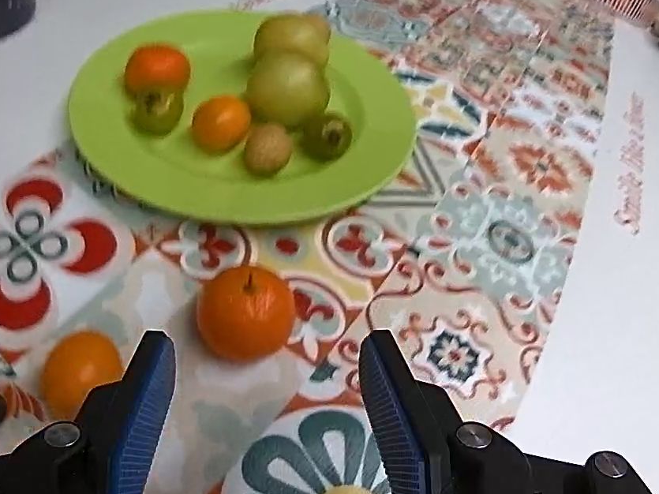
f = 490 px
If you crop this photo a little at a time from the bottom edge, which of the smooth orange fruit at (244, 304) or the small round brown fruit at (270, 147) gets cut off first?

the smooth orange fruit

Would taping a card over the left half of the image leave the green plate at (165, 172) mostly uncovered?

no

